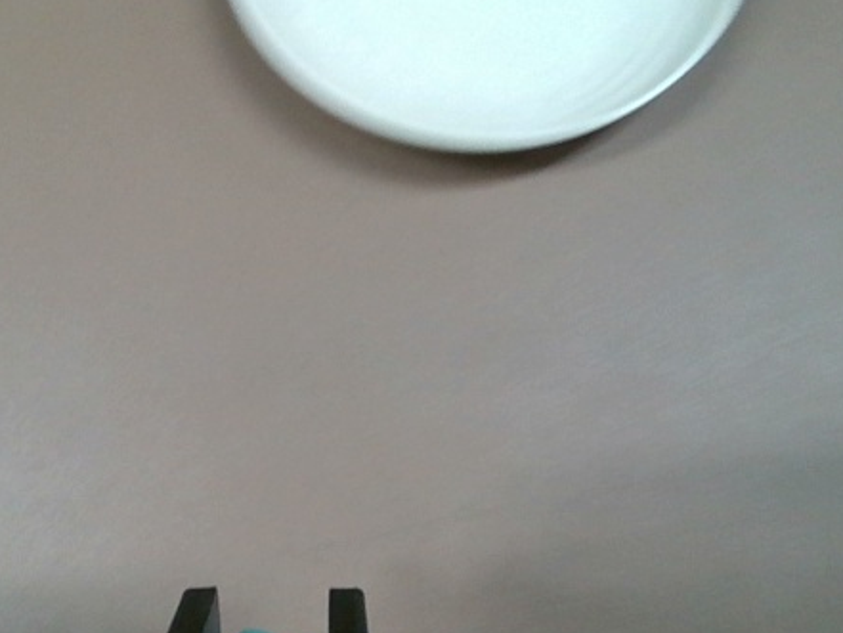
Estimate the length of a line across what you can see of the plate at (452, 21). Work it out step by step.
Actual size ≈ 17.6 cm
Opposite edges: (239, 21), (729, 21)
Size in the image = 729 - 239 = 490 px
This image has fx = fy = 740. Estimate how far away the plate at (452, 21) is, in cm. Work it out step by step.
Depth = focal length * actual size / size in the image = 740 * 17.6 / 490 = 26.6 cm
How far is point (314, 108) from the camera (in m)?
0.29
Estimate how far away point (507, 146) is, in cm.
26.3
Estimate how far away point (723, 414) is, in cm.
26.2
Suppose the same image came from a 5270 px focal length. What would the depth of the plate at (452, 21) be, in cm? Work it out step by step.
Depth = focal length * actual size / size in the image = 5270 * 17.6 / 490 = 189.3 cm
